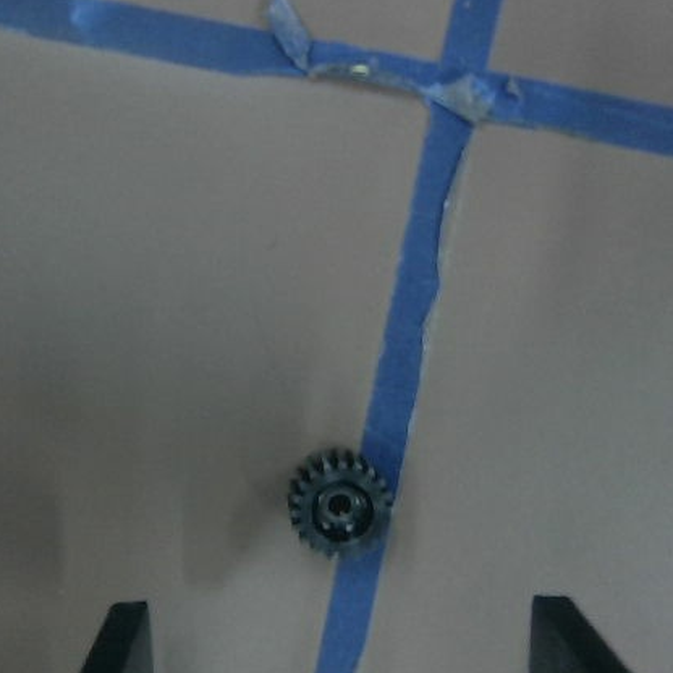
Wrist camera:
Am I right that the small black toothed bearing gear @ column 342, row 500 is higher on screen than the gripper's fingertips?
yes
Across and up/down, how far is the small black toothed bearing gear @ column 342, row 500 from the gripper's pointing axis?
0.1 in right, then 1.0 in up
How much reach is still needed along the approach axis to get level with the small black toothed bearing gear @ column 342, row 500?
0.4 in
